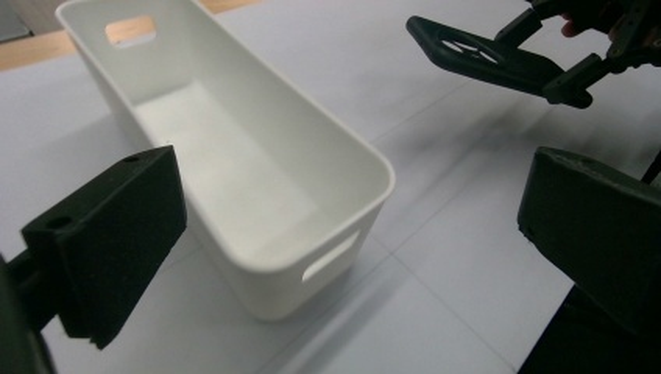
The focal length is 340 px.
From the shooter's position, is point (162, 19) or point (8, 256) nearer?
point (8, 256)

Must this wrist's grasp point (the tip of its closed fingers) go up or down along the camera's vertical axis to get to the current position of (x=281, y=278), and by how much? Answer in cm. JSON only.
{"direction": "down", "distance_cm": 4.5}

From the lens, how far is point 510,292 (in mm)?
248

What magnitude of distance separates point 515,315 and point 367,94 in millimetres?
257

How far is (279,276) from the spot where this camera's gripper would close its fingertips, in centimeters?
6.4

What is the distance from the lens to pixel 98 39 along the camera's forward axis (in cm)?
28.1

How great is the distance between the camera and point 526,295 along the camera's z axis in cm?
24.8

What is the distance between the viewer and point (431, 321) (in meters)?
0.229

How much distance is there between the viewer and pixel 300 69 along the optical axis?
39.7 cm

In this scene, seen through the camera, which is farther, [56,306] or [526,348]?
[526,348]

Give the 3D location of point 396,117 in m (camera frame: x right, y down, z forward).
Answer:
(0.070, -0.074, 0.358)

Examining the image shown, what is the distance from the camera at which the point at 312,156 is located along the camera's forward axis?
0.244 meters

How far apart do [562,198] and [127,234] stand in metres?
0.095

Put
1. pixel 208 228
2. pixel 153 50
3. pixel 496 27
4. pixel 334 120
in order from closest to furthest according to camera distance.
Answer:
pixel 208 228
pixel 334 120
pixel 153 50
pixel 496 27

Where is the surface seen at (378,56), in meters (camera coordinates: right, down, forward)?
(0.060, -0.166, 0.430)

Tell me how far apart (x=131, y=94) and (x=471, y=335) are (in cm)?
35.5

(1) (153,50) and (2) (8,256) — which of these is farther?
(1) (153,50)

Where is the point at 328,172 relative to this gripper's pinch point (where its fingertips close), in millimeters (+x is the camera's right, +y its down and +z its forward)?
(-6, -6, 128)

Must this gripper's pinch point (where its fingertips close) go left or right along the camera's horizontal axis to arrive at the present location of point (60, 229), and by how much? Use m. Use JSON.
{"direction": "left", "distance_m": 0.048}

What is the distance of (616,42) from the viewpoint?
0.243 meters

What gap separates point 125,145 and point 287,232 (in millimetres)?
169

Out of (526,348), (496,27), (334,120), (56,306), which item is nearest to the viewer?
(56,306)

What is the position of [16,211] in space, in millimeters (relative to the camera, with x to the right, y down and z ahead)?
(-230, 17, 246)

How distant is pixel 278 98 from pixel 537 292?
238 millimetres

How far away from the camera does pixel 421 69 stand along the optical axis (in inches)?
16.58

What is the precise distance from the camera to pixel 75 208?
6.1cm

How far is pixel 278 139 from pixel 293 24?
10.44 inches
